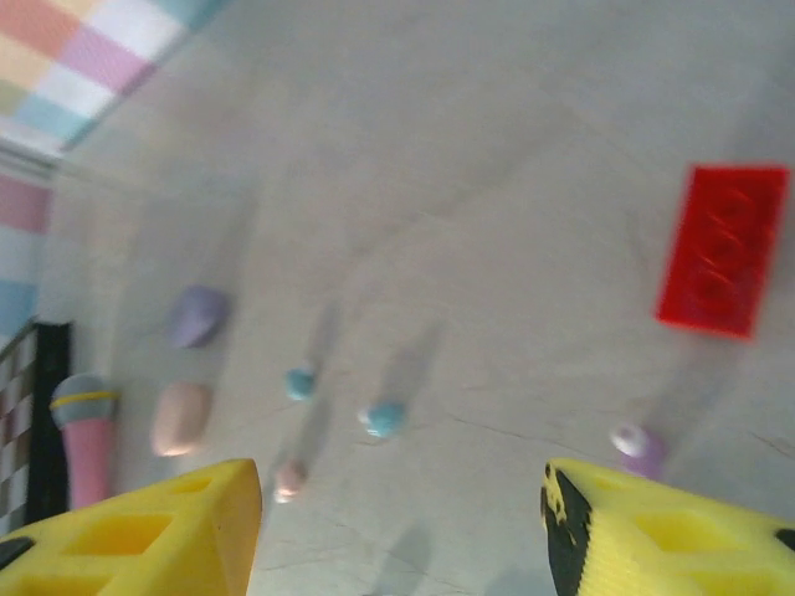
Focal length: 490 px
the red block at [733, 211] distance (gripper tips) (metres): 0.17
